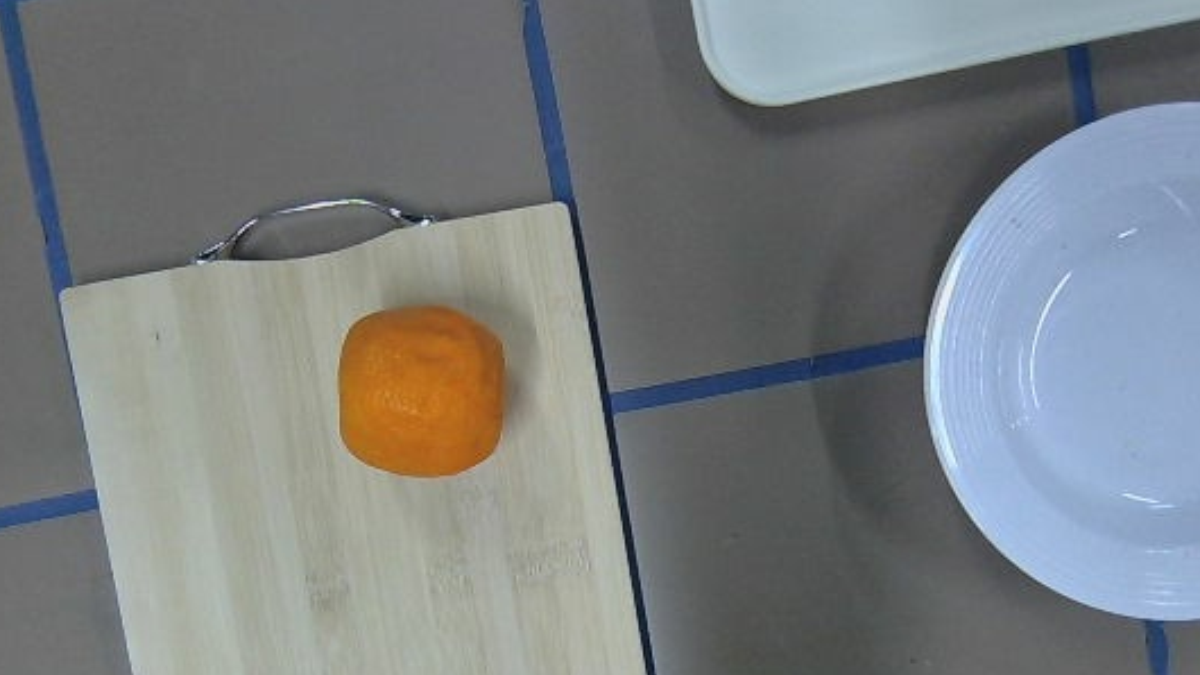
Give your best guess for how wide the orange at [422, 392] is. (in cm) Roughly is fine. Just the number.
7

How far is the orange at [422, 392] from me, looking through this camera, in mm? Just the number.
414

